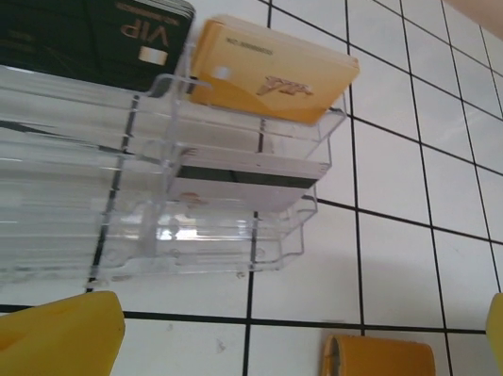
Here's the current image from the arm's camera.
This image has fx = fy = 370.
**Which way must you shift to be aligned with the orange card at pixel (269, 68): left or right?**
Left.

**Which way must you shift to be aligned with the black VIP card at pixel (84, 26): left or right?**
Left.

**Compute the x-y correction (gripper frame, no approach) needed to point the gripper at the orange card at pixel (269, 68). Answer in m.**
Left by 0.019 metres, up by 0.035 metres.

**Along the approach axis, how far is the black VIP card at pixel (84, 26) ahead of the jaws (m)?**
0.099 metres.

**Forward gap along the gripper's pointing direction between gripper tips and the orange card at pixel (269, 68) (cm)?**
13.5 centimetres.

